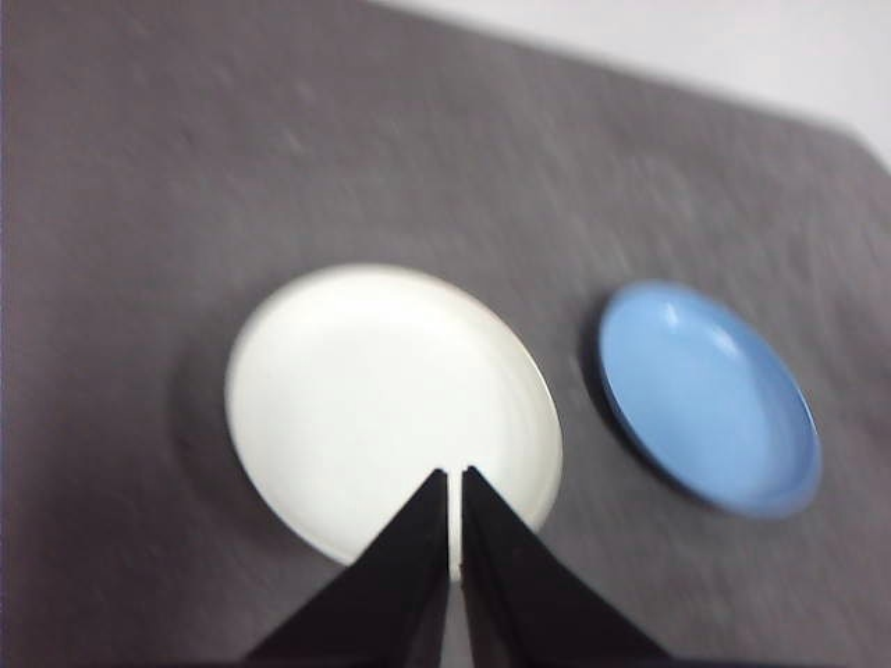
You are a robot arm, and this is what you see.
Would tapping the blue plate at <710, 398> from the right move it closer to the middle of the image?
yes
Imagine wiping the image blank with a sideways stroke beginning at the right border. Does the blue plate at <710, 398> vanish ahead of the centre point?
yes
